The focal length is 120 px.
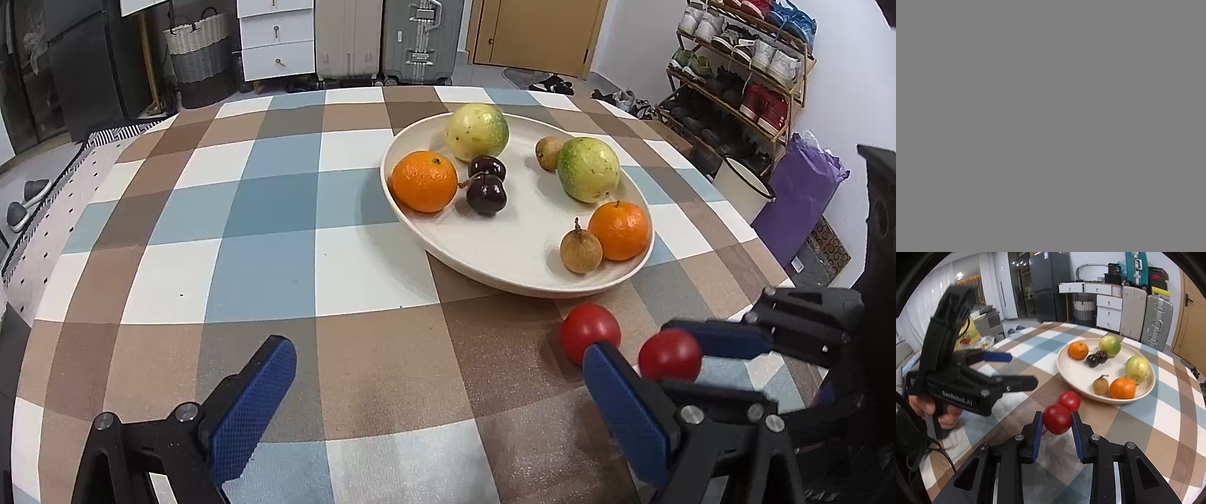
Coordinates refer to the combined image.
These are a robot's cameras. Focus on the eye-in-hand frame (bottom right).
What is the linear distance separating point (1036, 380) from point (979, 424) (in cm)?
12.8

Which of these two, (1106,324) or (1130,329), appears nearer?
(1130,329)

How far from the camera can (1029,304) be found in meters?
2.005

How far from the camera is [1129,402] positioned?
142mm

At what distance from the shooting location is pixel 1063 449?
12.8 centimetres

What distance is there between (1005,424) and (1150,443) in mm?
212

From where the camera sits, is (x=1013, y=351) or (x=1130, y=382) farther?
(x=1013, y=351)

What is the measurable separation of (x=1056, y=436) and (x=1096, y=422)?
5.7 cm

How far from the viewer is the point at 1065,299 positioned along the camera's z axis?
157.3cm

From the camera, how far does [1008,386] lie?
0.351 ft

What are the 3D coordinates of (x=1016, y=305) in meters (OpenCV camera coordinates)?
(-0.969, -1.916, 2.227)

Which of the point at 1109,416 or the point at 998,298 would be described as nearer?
the point at 1109,416

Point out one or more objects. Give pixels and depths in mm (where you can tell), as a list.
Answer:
- white plate (1063, 372)
- red tomato (1057, 421): 107 mm

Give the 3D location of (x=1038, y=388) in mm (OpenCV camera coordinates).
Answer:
(-33, 4, 205)

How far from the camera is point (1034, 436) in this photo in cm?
8.2

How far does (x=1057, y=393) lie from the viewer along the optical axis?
0.193m

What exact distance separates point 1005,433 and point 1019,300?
2.883 metres

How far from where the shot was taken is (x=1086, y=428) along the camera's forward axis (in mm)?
92
